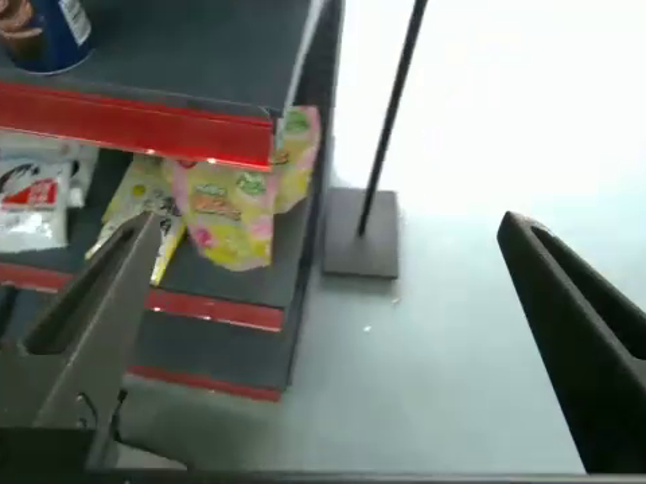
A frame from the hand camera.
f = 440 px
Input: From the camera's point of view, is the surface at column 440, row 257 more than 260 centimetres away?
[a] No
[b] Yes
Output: a
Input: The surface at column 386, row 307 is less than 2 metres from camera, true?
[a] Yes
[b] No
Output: a
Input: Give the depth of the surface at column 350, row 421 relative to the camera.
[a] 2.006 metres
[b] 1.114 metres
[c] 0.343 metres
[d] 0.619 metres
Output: b
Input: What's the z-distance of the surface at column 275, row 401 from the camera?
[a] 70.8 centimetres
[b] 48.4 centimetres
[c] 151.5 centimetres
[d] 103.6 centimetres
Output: d
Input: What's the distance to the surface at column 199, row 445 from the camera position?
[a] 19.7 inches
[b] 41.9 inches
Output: b
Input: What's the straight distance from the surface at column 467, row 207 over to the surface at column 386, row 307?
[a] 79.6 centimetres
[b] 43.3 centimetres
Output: b
